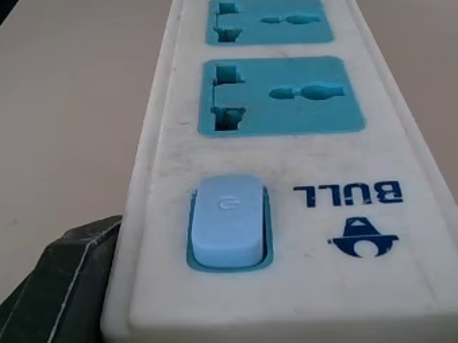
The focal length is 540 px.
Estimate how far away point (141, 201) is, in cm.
8.7
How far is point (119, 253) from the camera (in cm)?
7.9
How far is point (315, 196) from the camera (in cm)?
8.8
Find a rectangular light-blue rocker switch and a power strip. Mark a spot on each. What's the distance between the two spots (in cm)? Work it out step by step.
Rectangular light-blue rocker switch: at (229, 235), depth ~ 7.6 cm
Power strip: at (307, 282), depth ~ 7.4 cm
Offset across the image ~ 1.3 cm
Depth offset = 7.6 - 7.4 = 0.2 cm
Total distance = sqrt(offset across the image**2 + depth offset**2) = sqrt(1.3**2 + 0.2**2) = 1.3 cm
